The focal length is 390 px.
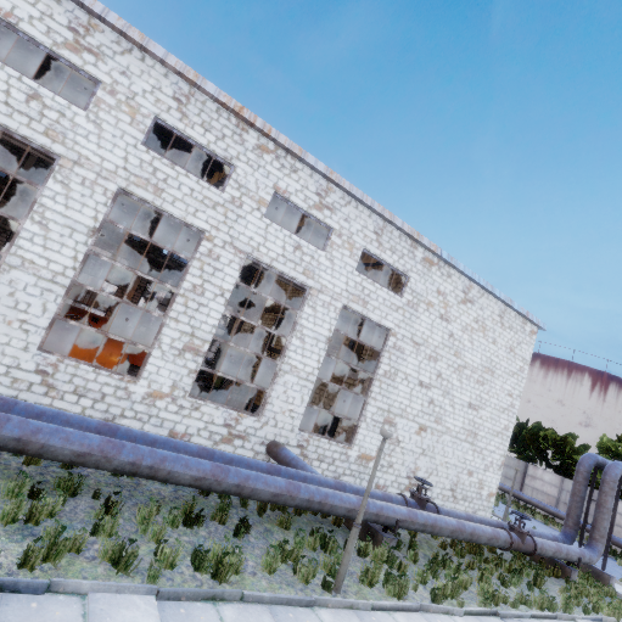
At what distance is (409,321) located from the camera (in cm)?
1766

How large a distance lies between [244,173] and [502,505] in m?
32.5

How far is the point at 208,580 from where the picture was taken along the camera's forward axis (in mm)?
6883

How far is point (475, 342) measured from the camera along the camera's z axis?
20.2 m

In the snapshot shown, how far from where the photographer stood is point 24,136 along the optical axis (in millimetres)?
9667

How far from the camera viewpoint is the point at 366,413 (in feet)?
54.6

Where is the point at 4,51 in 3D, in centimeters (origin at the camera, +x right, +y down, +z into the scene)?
(-1100, -931, 1275)

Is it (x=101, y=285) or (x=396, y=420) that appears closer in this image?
(x=396, y=420)

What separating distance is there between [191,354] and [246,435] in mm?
3533

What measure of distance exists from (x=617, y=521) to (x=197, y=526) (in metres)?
35.7

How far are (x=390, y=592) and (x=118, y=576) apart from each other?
6024 mm

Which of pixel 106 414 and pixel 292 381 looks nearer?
pixel 106 414

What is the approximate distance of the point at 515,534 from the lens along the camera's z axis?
15008mm

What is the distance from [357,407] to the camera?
17.6 m

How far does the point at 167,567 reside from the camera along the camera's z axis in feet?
21.9

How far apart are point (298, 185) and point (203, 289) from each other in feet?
17.3

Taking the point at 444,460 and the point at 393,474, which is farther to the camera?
the point at 444,460

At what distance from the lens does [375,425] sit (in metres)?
16.9

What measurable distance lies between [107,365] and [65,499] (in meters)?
7.35

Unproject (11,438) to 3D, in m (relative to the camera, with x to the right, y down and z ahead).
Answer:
(-5.12, 2.16, 6.48)

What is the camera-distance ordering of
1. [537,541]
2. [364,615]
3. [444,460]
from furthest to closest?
[444,460]
[537,541]
[364,615]

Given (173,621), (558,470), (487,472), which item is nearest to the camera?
(173,621)

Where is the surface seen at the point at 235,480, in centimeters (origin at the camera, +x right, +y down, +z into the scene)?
(-170, 372, 880)
